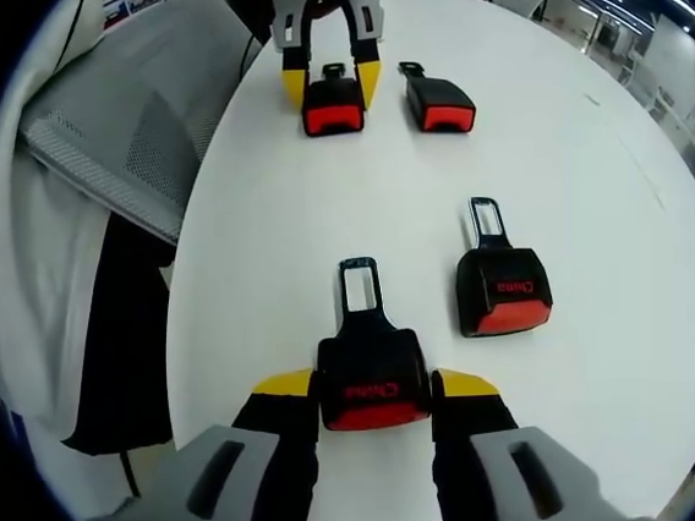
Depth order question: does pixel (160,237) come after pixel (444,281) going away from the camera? Yes
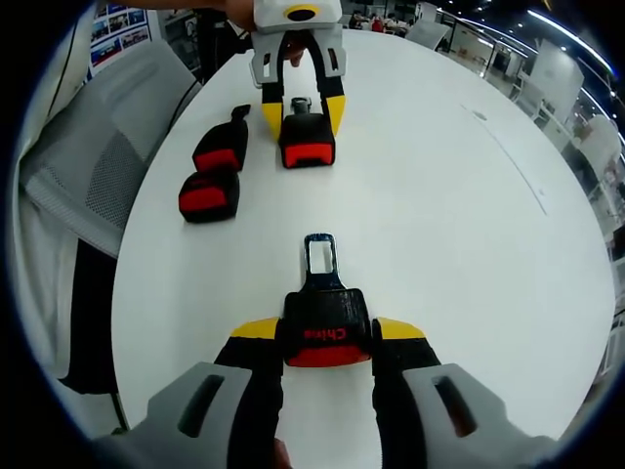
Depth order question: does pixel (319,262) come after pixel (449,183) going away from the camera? No
